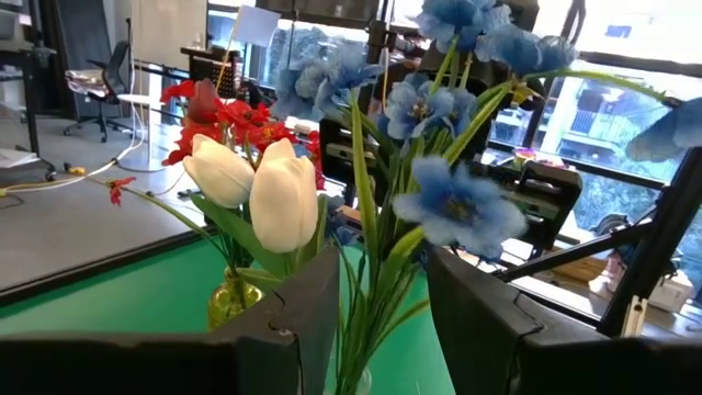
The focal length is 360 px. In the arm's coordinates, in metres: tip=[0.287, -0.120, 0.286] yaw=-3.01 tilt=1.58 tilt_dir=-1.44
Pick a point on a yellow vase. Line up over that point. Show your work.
Yellow vase: at (235, 295)
Spot straight below the gripper: below the picture
Offset right in the picture ≈ -0.103 m
Offset up in the picture ≈ 0.243 m
Picture right, in the arm's axes = (cos(yaw), sin(yaw)) = (cos(-3.01), sin(-3.01)) = (-0.991, -0.131)
Picture up, in the arm's axes = (-sin(yaw), cos(yaw)) = (0.131, -0.991)
Move = offset right × picture right + offset up × picture up = -0.103 × (-0.991, -0.131) + 0.243 × (0.131, -0.991) = (0.134, -0.227) m
Goal = tip + move = (0.287, -0.120) + (0.134, -0.227) = (0.421, -0.347) m
Distance to move = √(0.134² + (-0.227)²) = 0.264 m
Lined up before moving (within 0.02 m)? 0.264 ≥ 0.02, so no
